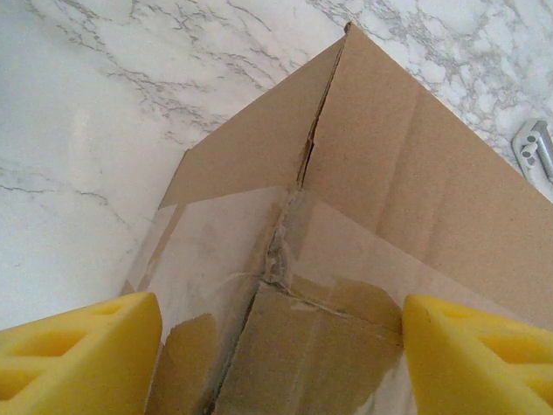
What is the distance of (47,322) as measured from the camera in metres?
0.073

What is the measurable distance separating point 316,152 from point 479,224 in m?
0.064

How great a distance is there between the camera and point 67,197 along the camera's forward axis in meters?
0.194

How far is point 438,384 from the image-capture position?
0.242 ft

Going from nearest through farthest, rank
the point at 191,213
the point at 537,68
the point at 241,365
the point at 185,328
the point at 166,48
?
the point at 241,365 → the point at 185,328 → the point at 191,213 → the point at 166,48 → the point at 537,68

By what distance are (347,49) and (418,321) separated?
0.235 feet

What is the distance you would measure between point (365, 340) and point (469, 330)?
0.077 ft

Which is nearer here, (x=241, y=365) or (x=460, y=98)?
(x=241, y=365)

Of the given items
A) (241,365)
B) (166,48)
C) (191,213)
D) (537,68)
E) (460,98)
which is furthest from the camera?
(537,68)

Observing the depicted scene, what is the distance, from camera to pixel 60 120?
19.4 centimetres

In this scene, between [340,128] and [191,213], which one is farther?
[191,213]

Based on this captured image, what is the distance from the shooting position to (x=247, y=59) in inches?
9.95

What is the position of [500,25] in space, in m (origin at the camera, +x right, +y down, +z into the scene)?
(0.278, -0.225, 0.420)

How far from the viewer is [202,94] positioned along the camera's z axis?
0.770ft

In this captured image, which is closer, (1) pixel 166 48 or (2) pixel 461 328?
(2) pixel 461 328

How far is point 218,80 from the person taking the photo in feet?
0.790

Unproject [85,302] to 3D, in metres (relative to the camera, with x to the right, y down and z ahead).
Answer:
(-0.110, 0.055, 0.196)

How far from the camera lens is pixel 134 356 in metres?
0.081

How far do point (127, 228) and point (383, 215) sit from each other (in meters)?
0.169

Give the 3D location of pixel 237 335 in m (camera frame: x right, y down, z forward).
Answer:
(-0.008, 0.026, 0.068)

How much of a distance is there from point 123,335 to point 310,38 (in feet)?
0.895

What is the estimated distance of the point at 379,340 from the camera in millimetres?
86

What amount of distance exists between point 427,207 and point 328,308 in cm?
4.3
